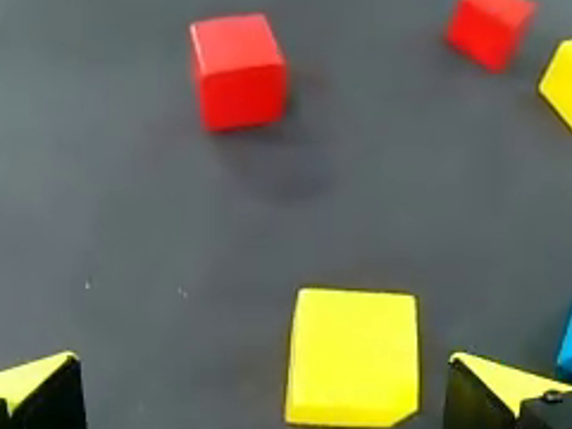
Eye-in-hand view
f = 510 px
**Work out how far the red cube near (237, 60) is from the yellow cube near (353, 351). Measure in millimeters.**
106

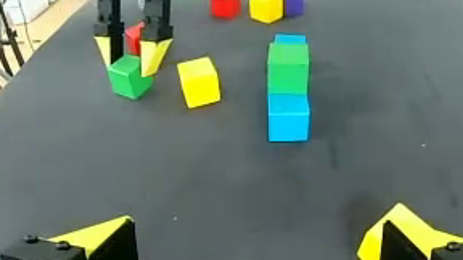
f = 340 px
**Work out how far the green cube near (129, 84) is from the yellow cube near (198, 74). Measure in millimeters.**
71

